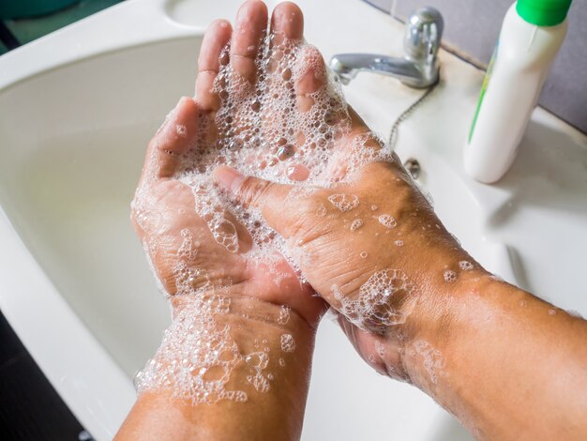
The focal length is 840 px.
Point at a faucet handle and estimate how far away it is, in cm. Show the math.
Position in the image: (423, 35)
Endpoints: (418, 61), (428, 7)
Size in the image = sqrt((428 - 418)^2 + (61 - 7)^2) = 55 px
Real size ≈ 5.8 cm
Depth = focal length * real size / size in the image = 840 * 5.8 / 55 = 88.6 cm
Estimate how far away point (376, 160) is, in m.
0.811
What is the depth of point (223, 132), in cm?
89.5
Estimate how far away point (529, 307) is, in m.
0.681
